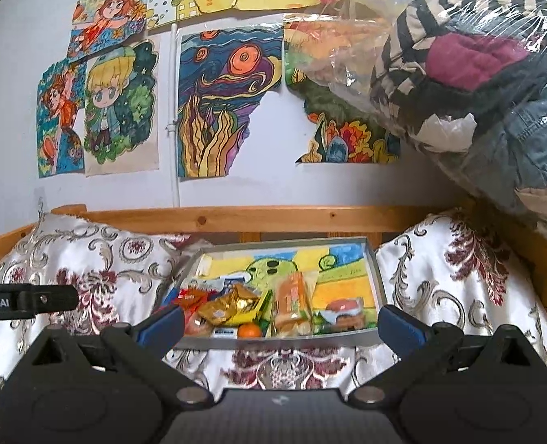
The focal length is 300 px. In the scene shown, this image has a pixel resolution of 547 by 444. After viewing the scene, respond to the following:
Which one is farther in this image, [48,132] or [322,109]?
[48,132]

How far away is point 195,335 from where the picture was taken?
413 mm

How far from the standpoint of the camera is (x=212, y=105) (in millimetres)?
664

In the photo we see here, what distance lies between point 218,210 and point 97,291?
309 mm

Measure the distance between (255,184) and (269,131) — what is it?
127 mm

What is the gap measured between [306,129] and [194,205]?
0.32 meters

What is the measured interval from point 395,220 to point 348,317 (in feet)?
1.00

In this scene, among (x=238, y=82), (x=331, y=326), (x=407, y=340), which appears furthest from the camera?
(x=238, y=82)

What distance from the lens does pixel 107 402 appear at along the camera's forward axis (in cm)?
4.7

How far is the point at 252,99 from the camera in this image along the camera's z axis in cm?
65.0

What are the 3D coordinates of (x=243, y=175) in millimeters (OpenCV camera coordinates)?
(-70, -108, 693)

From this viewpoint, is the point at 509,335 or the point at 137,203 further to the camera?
the point at 137,203

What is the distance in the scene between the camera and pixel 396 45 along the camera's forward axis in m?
0.35

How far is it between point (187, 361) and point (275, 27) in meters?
0.71

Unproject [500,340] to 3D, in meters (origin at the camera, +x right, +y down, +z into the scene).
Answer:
(0.067, 0.034, 0.065)

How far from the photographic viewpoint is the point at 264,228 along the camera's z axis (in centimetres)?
64.0

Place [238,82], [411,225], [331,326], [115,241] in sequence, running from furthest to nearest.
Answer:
1. [238,82]
2. [411,225]
3. [115,241]
4. [331,326]

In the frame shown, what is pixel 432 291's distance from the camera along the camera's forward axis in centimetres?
37.4

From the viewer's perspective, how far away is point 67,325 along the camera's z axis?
14.74 inches

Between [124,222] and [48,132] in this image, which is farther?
[48,132]

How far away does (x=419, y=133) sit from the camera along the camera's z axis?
1.299ft

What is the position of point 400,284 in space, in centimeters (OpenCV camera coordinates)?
(20.2, 9.8, 44.1)
